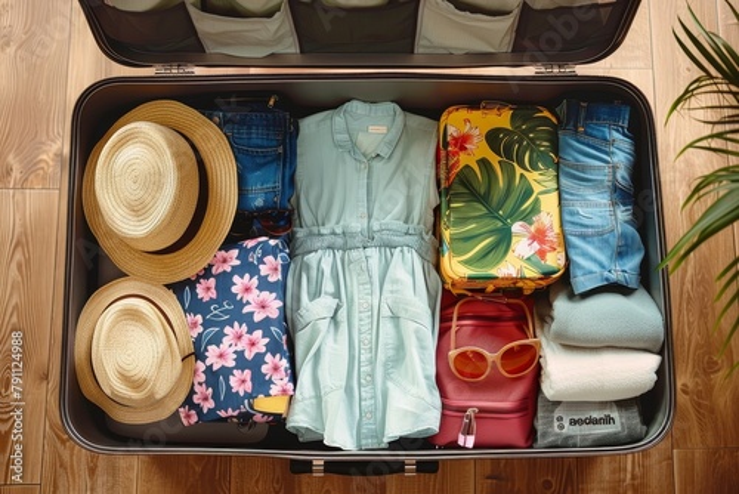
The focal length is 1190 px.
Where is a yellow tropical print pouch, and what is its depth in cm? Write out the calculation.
Position in the image: (498, 198)
Opposite edges: (495, 102), (501, 289)
Span in the image = √((501 - 495)² + (289 - 102)²) = 187 px
True span ≈ 28.5 cm
Distance from the camera = focal length × true span / span in the image = 1190 × 28.5 / 187 = 181.4 cm
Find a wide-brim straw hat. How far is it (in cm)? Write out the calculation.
Position in the image: (200, 221)
Opposite edges: (154, 280), (181, 104)
Span in the image = √((181 - 154)² + (280 - 104)²) = 178 px
True span ≈ 27.3 cm
Distance from the camera = focal length × true span / span in the image = 1190 × 27.3 / 178 = 182.5 cm
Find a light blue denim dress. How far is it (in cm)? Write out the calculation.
Position in the image: (364, 278)
Opposite edges: (364, 447), (367, 104)
Span in the image = √((367 - 364)² + (447 - 104)²) = 343 px
True span ≈ 53.0 cm
Distance from the camera = focal length × true span / span in the image = 1190 × 53.0 / 343 = 183.9 cm
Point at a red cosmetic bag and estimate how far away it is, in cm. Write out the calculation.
Position in the image: (487, 371)
Opposite edges: (487, 296), (487, 447)
Span in the image = 447 - 296 = 151 px
True span ≈ 23.1 cm
Distance from the camera = focal length × true span / span in the image = 1190 × 23.1 / 151 = 182.0 cm
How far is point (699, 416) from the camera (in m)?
1.980
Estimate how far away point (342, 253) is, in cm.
185.3
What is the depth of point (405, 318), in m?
1.810
